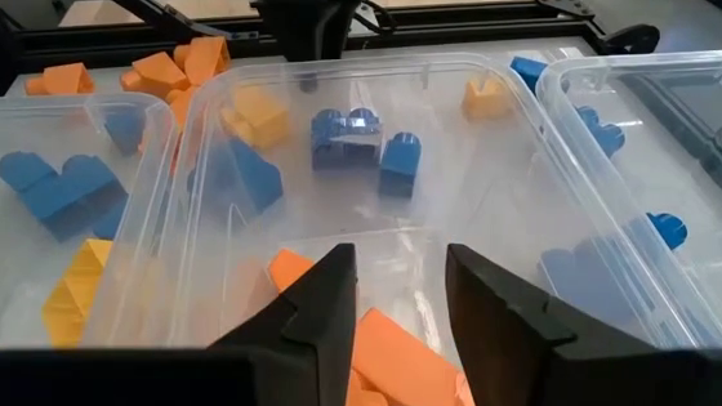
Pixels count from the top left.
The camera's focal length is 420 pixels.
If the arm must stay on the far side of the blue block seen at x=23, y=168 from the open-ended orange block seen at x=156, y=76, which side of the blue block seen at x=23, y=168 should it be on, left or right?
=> left
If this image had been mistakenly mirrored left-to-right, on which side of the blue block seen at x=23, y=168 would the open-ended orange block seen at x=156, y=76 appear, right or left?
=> left
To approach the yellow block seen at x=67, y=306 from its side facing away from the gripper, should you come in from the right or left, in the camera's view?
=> left
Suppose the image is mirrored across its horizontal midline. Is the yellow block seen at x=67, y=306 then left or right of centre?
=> left
